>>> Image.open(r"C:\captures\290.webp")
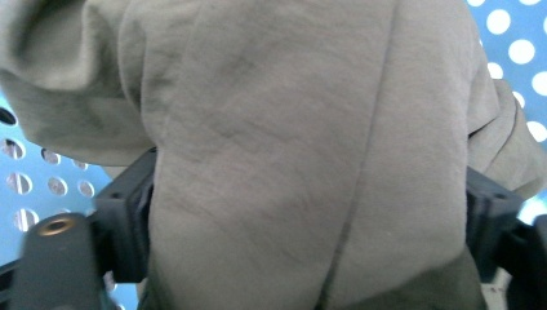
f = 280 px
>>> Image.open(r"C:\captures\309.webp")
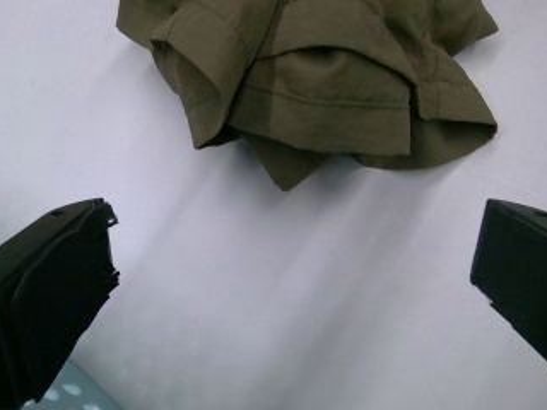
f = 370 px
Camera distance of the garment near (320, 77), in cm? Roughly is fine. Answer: 14
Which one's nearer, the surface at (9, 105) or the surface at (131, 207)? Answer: surface at (131, 207)
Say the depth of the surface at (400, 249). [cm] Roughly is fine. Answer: 19
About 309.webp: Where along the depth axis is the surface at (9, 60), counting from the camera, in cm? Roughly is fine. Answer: 27
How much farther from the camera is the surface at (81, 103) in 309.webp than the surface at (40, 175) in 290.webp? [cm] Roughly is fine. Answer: 13
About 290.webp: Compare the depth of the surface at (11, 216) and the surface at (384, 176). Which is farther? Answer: surface at (11, 216)
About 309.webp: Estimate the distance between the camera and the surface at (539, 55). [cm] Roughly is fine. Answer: 20
